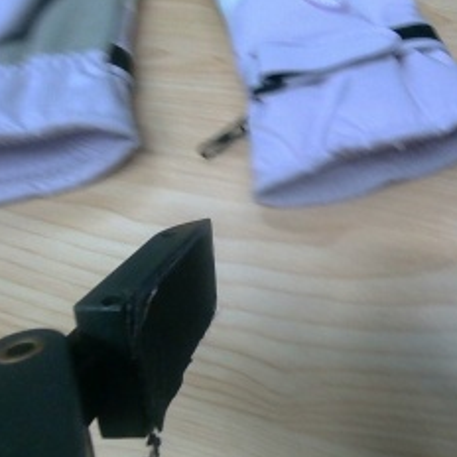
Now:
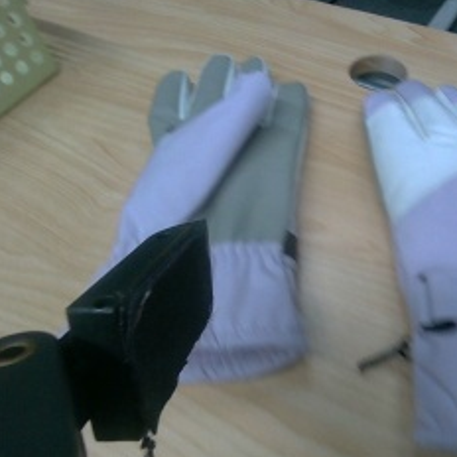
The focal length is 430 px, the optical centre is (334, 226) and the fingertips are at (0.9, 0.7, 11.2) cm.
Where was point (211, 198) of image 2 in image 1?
[26, 26]
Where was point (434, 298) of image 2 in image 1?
[261, 62]
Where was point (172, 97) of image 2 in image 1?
out of view
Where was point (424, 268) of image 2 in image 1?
[255, 46]
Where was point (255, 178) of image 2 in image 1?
[76, 3]
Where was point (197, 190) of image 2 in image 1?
[4, 11]
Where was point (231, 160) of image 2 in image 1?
out of view
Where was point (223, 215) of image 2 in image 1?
[41, 38]
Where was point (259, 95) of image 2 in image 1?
out of view
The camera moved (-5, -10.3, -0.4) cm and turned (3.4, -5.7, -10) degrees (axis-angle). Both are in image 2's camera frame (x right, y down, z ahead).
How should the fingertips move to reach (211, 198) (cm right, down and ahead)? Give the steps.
In image 1: (26, 26)
Lens distortion: small
Without the rotation = (26, 26) rotated by (-3.4, 5.7, 10) degrees = (127, 24)
Parallax in y = 24 - 198 = -174 px
Pixels from centre = 24 - 226 = -202 px
Depth = (focal length * move down - pixels from centre * move ahead) / parallax = (430 * (-10.3) - (-202) * (-0.4)) / (-174) = (-4429 - 80.8) / (-174) = -4509.8 / (-174) = 25.9 cm
Right of the camera = (x - centre x) * depth / focal length = (211 - 334) * 25.9 / 430 = -7.4 cm
Down from the camera = (y - centre y) * depth / focal length = (198 - 226) * 25.9 / 430 = -1.7 cm
From the fingertips = (right, down, depth) - fingertips = (-7.4, -1.7, 25.9) - (0.9, 0.7, 11.2) = (-8.3, -2.4, 14.7) cm
Between the fingers? no
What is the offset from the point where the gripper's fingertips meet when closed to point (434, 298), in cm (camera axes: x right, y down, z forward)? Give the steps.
In image 1: (261, 62)
Lens distortion: small
Without the rotation = (261, 62) rotated by (-3.4, 5.7, 10) degrees = (332, 86)
Parallax in y = 86 - 298 = -212 px
Pixels from centre = 86 - 226 = -140 px
Depth = (focal length * move down - pixels from centre * move ahead) / parallax = (430 * (-10.3) - (-140) * (-0.4)) / (-212) = (-4429 - 56) / (-212) = -4485 / (-212) = 21.2 cm
Right of the camera = (x - centre x) * depth / focal length = (434 - 334) * 21.2 / 430 = 4.9 cm
Down from the camera = (y - centre y) * depth / focal length = (298 - 226) * 21.2 / 430 = 3.5 cm
From the fingertips = (right, down, depth) - fingertips = (4.9, 3.5, 21.2) - (0.9, 0.7, 11.2) = (4.0, 2.8, 10.0) cm
Between the fingers? no
